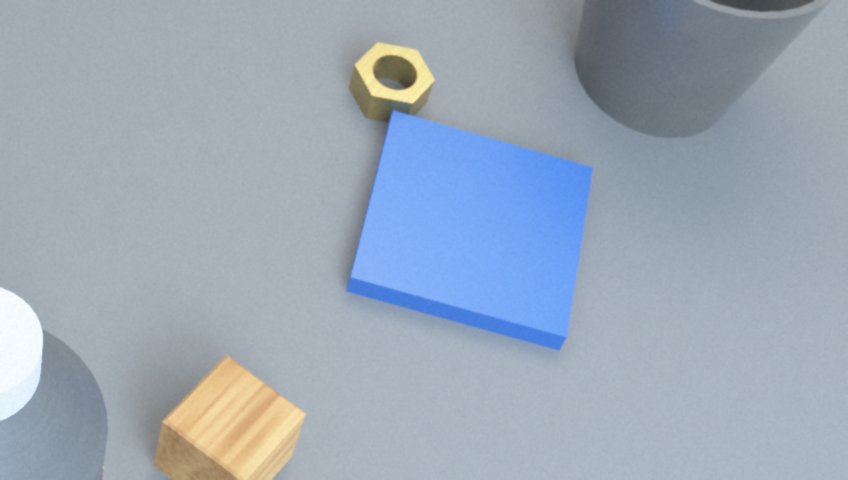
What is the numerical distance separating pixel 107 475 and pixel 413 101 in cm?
17.9

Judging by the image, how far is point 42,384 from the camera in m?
0.403

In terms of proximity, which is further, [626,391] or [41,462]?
[626,391]

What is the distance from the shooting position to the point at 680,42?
594 millimetres

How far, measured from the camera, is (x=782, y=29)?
587mm

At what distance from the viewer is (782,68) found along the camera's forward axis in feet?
2.245

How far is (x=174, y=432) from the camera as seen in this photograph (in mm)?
502

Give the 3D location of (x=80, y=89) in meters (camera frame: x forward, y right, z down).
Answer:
(0.602, -0.121, -0.053)

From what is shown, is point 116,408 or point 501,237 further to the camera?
point 501,237

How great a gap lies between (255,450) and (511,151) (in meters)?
0.169

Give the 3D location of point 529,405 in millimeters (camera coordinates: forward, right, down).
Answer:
(568, 35, 55)

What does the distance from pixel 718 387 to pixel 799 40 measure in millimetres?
177

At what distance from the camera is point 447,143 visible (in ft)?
2.010

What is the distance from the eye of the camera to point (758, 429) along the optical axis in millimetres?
583

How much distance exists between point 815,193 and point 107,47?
0.887 feet

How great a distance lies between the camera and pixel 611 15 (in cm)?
60.9

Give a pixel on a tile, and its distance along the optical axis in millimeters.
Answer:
(473, 231), 593 millimeters
